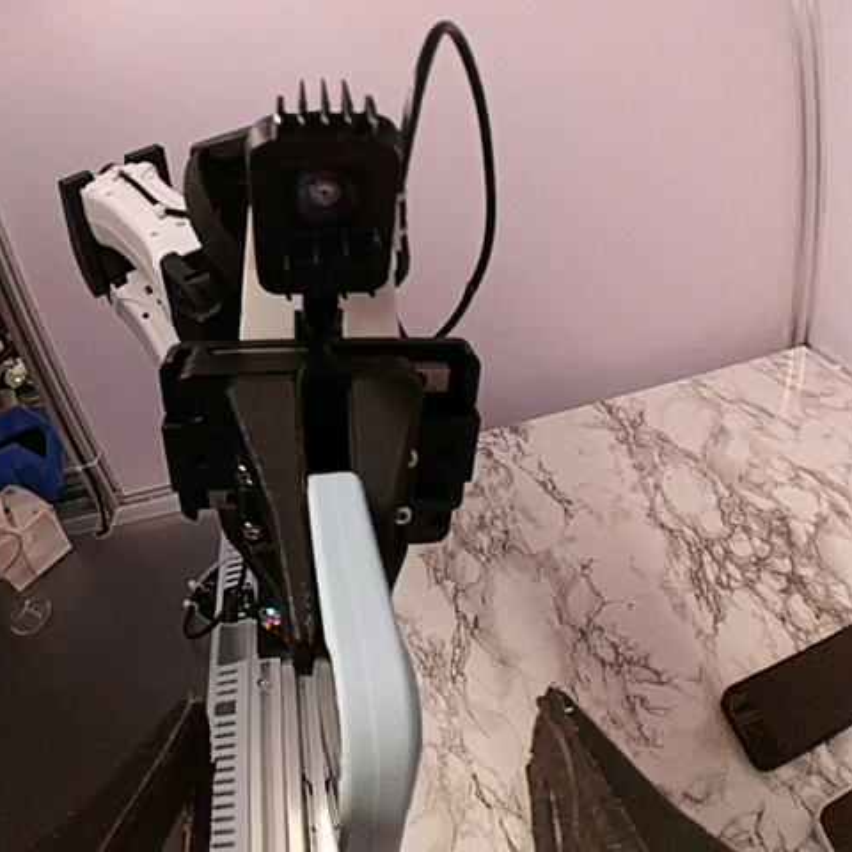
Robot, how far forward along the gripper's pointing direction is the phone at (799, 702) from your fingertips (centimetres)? 14.7 cm
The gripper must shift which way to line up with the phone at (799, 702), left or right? right
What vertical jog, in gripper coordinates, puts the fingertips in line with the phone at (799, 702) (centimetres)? 24.0 cm down
